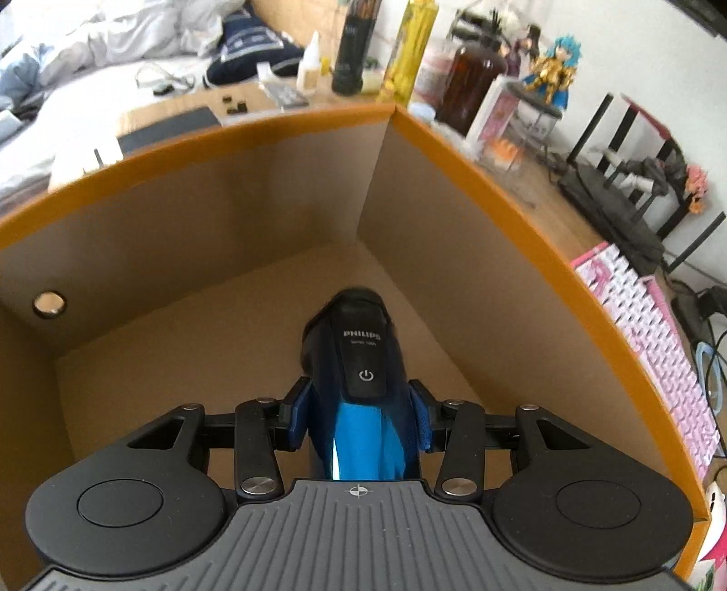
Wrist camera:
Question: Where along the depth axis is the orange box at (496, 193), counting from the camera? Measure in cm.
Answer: 14.1 centimetres

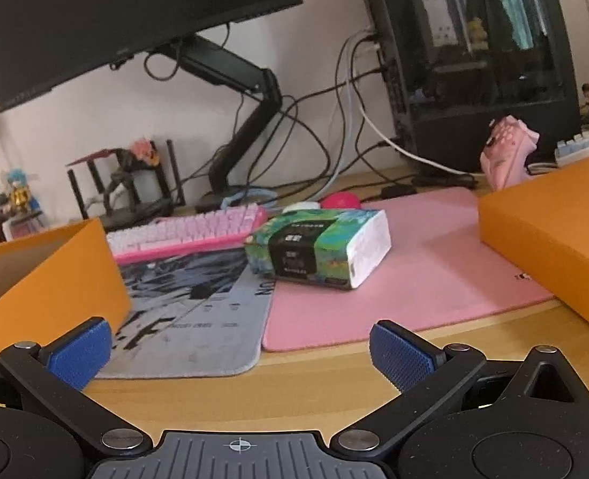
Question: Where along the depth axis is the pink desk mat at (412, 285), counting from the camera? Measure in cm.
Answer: 36.9 centimetres

